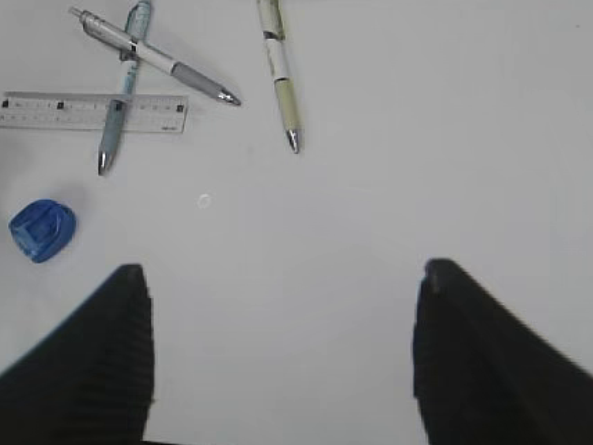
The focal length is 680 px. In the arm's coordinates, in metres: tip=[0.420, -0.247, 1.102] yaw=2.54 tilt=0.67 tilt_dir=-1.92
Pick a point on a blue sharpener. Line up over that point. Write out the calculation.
Blue sharpener: pixel (43, 226)
Going straight down, the gripper lands at: (370, 288)
Offset right in the picture ≈ -0.226 m
Offset up in the picture ≈ 0.046 m
Picture right, in the arm's axes = (cos(yaw), sin(yaw)) = (cos(2.54), sin(2.54)) = (-0.824, 0.566)
Picture up, in the arm's axes = (-sin(yaw), cos(yaw)) = (-0.566, -0.824)
Move = offset right × picture right + offset up × picture up = -0.226 × (-0.824, 0.566) + 0.046 × (-0.566, -0.824) = (0.160, -0.166) m
Goal = tip + move = (0.420, -0.247) + (0.160, -0.166) = (0.580, -0.413) m
Length of the move = √(0.160² + (-0.166)²) = 0.231 m
Lined up before moving (within 0.02 m)? 0.231 ≥ 0.02, so no
